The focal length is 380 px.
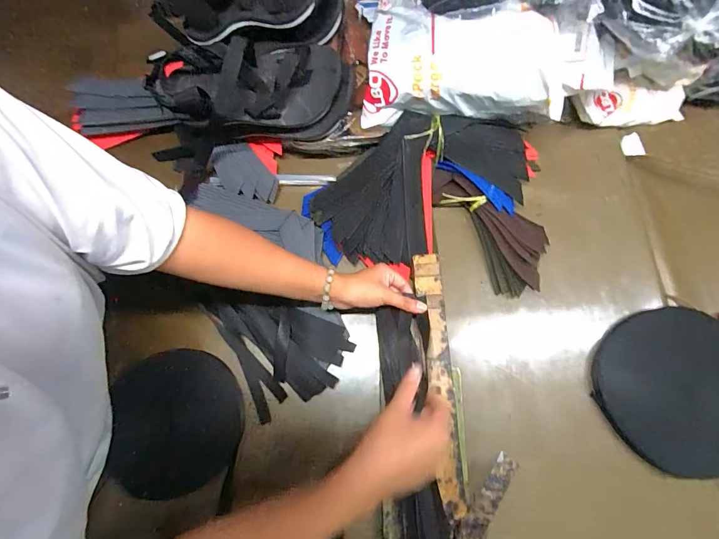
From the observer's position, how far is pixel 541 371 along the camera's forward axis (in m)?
0.53

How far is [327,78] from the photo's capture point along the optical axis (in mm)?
512

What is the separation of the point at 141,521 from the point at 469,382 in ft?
1.50

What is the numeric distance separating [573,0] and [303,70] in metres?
0.33

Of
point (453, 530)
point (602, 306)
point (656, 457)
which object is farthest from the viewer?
point (602, 306)

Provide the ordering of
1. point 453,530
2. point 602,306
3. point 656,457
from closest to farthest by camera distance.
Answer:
point 453,530 → point 656,457 → point 602,306

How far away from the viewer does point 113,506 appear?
46.8 cm

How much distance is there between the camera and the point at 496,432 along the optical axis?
20.02 inches

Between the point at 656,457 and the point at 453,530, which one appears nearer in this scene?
the point at 453,530

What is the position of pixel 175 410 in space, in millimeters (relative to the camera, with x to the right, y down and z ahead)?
(-254, 195, 521)

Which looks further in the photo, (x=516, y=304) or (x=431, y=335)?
(x=516, y=304)

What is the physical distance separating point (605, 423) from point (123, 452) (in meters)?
0.64

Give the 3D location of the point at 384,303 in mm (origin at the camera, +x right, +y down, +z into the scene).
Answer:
(32, 44, 492)

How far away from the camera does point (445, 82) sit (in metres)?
0.49

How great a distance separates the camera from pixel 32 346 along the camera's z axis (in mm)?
241

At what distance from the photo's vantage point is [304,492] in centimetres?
32.2

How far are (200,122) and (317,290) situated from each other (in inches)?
11.66

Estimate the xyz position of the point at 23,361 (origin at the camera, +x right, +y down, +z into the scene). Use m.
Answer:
(-0.209, 0.057, 0.234)

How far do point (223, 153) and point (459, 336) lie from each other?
0.46 m

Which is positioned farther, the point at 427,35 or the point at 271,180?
the point at 271,180

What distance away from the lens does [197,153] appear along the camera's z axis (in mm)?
616

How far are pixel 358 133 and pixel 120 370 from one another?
472 mm

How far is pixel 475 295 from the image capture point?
566mm
